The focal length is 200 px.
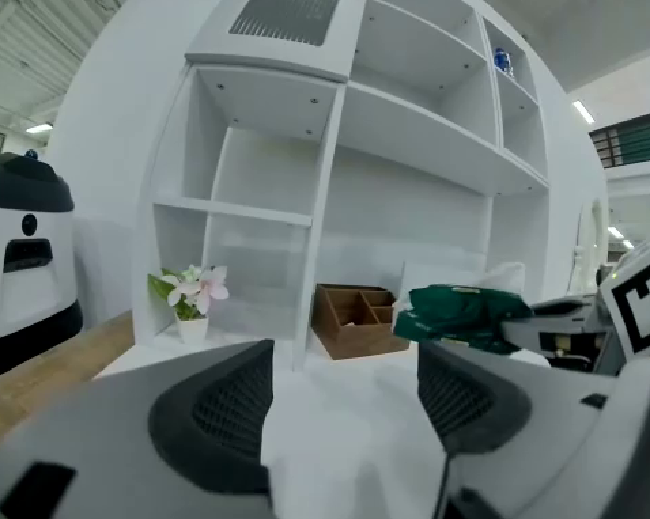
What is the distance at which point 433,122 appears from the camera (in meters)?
0.331

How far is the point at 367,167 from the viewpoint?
0.579 m

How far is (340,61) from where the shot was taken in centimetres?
26.3

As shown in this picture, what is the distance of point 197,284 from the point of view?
28.4cm

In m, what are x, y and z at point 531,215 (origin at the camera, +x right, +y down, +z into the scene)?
(0.676, -0.137, 0.477)

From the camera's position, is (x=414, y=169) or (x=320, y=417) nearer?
(x=320, y=417)

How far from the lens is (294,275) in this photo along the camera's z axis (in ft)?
2.016

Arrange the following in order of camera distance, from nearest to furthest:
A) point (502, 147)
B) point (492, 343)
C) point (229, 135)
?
1. point (492, 343)
2. point (502, 147)
3. point (229, 135)

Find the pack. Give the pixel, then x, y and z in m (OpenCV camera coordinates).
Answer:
(460, 314), at (0.155, 0.067, 0.207)

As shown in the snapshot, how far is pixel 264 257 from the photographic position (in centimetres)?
59.6

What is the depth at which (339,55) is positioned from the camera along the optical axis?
0.854ft

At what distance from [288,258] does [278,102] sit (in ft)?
1.335

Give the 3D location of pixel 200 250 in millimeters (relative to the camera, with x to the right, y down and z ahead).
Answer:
(-307, -18, 472)

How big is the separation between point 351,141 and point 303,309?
17.51 inches

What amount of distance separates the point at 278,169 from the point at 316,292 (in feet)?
1.200

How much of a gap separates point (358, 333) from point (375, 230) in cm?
33.8

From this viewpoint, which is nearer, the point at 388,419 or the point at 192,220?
the point at 388,419

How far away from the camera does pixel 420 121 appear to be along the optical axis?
0.339m
